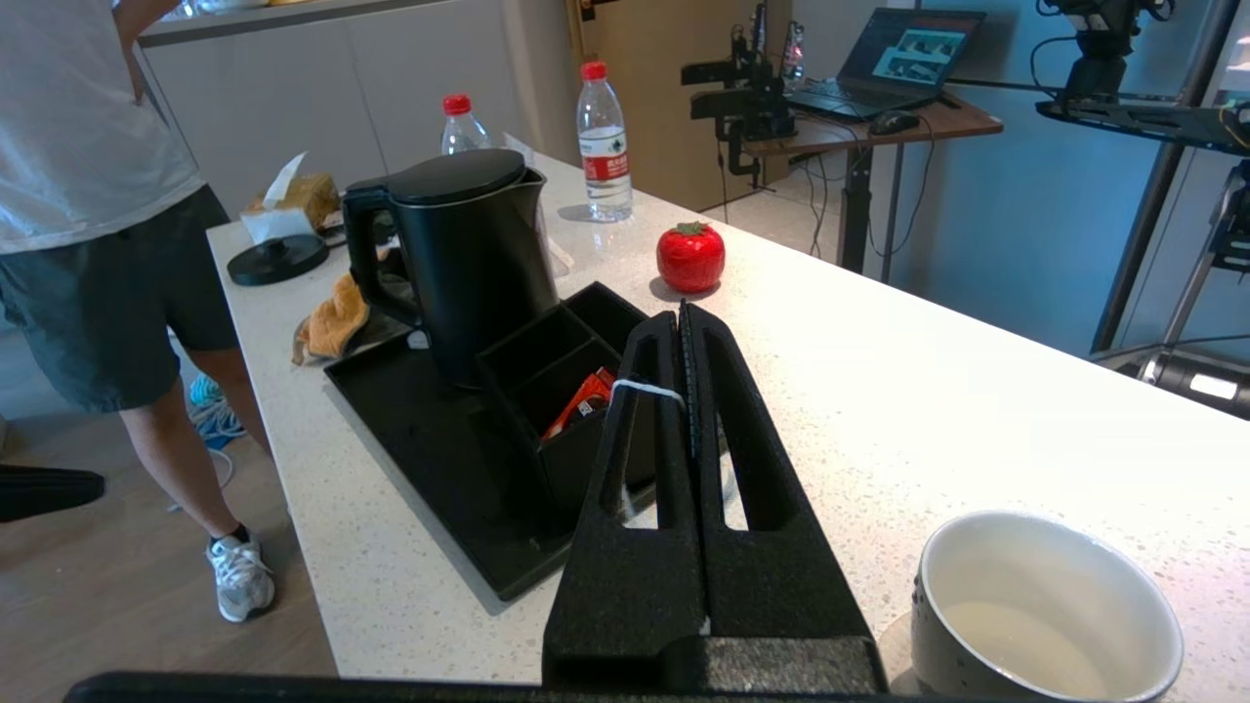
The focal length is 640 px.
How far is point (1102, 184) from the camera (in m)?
1.24
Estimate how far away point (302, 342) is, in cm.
72.0
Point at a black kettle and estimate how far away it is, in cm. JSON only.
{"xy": [457, 201], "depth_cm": 50.0}
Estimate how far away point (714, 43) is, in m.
2.67
